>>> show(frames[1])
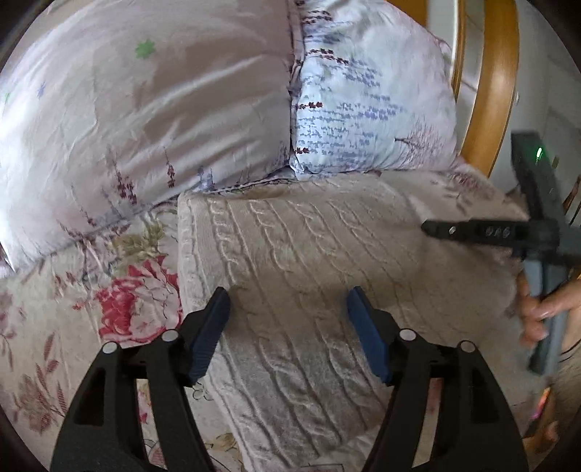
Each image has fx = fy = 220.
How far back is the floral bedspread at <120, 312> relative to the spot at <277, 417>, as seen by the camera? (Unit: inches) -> 2.8 in
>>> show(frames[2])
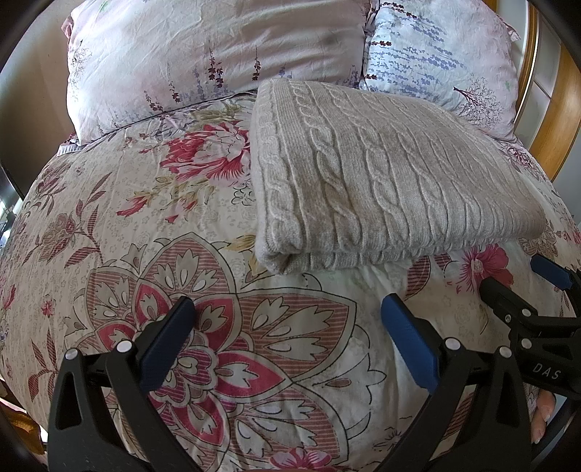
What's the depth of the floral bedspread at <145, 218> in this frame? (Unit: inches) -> 5.9 in
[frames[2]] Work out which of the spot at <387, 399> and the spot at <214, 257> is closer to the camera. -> The spot at <387, 399>
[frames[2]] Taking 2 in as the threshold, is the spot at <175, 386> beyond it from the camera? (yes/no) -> Yes
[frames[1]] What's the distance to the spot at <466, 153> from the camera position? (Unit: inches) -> 45.4 in
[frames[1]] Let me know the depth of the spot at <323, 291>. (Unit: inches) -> 4.8 in
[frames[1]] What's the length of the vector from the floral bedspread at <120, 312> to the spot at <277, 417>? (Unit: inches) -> 6.4 in
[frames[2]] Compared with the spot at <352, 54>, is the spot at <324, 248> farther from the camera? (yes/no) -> No
